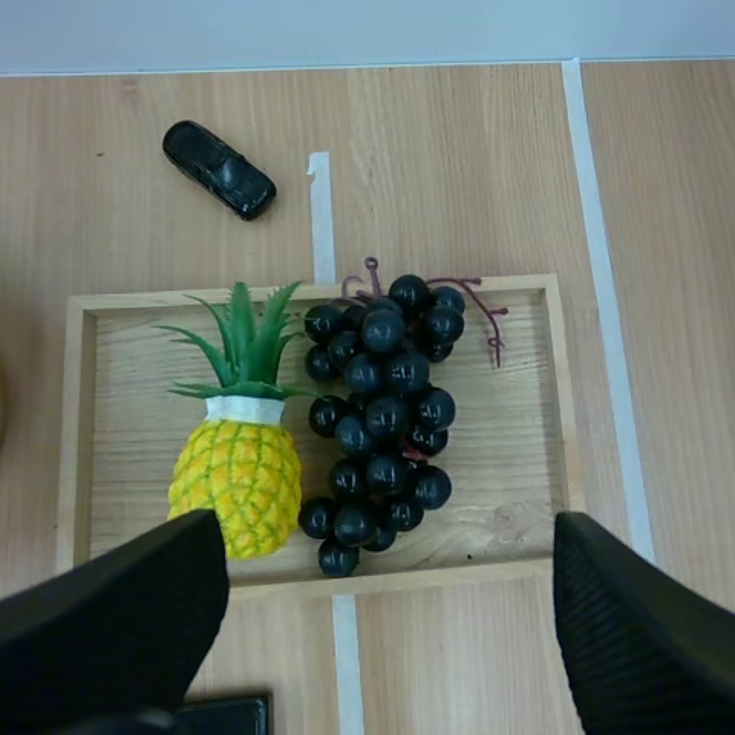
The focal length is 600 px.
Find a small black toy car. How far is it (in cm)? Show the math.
Pixel: (192, 146)
Endpoints: (170, 130), (267, 207)
Apparent span = √((267 - 170)² + (207 - 130)²) = 124 px
Real span ≈ 6.9 cm
Depth = focal length × real span / apparent span = 600 × 6.9 / 124 = 33.4 cm
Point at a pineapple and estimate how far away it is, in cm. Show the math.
Pixel: (239, 470)
Endpoints: (229, 299), (242, 558)
Apparent span = √((242 - 229)² + (558 - 299)²) = 259 px
Real span ≈ 11.6 cm
Depth = focal length × real span / apparent span = 600 × 11.6 / 259 = 26.9 cm
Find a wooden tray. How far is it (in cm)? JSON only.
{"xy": [510, 455], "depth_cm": 32.5}
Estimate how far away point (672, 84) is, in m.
0.386
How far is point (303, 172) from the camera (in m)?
0.356
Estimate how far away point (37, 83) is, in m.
0.353
